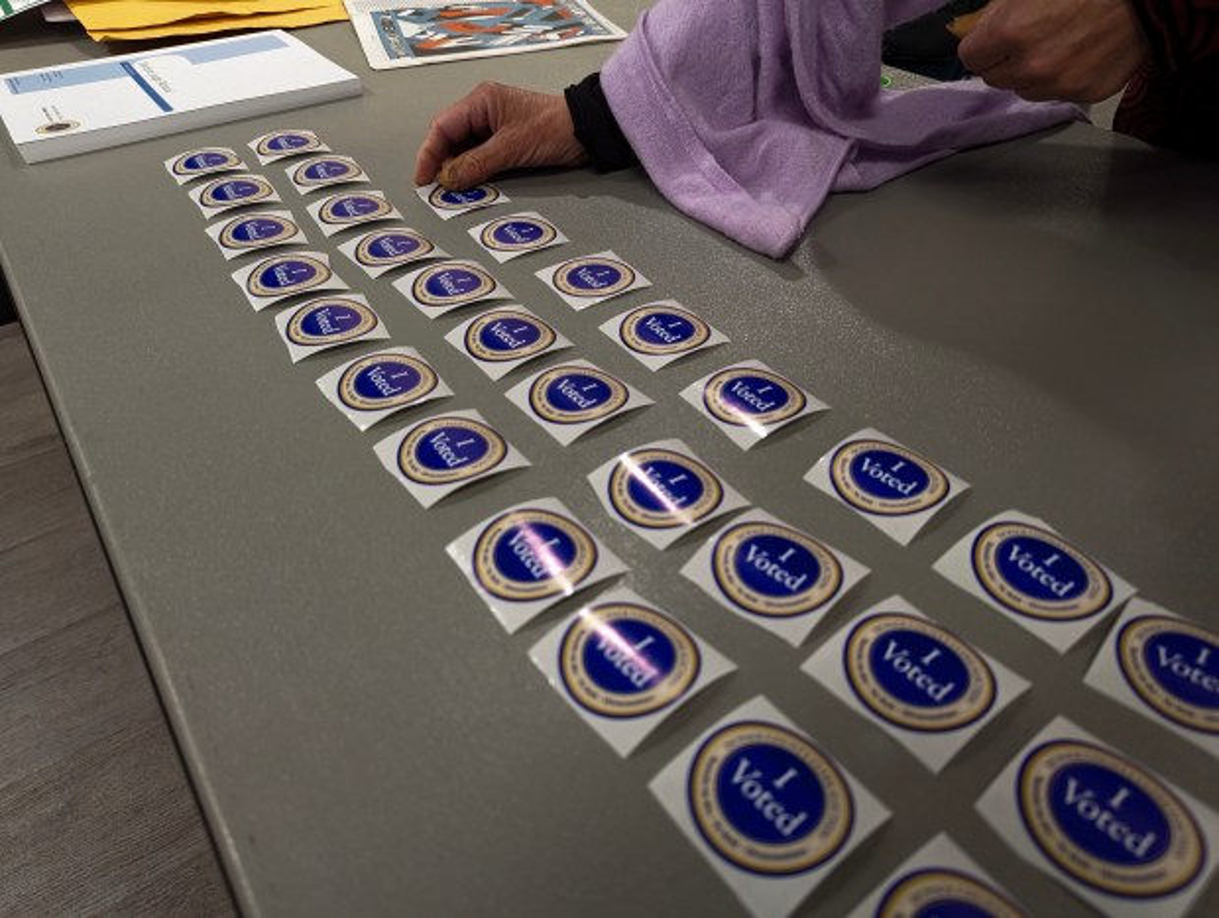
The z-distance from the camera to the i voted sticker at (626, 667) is 15.5 inches.
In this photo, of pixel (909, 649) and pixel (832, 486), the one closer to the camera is pixel (909, 649).
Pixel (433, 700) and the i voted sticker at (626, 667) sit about 2.6 inches from each other.
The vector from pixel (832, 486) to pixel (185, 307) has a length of 12.9 inches.
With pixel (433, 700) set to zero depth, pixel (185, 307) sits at 7.0 inches.
